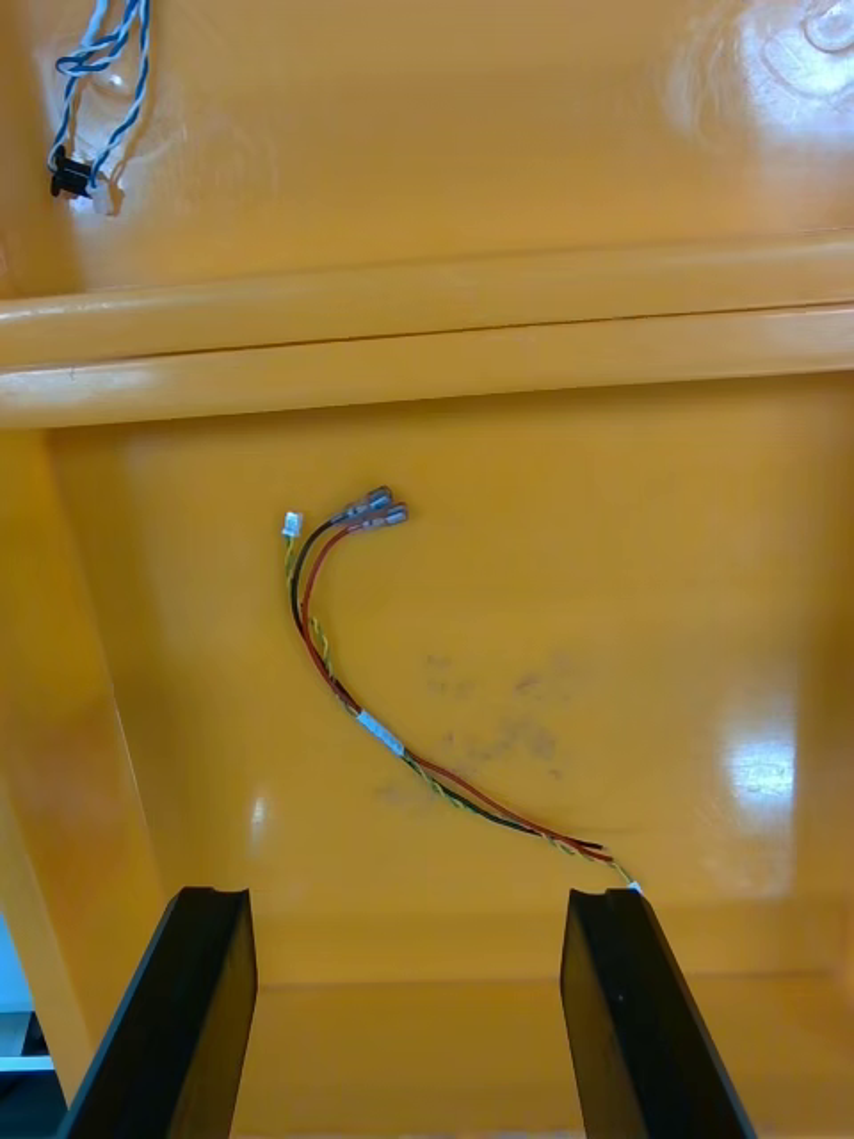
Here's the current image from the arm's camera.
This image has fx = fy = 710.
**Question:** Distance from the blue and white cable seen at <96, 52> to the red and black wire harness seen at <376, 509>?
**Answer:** approximately 0.156 m

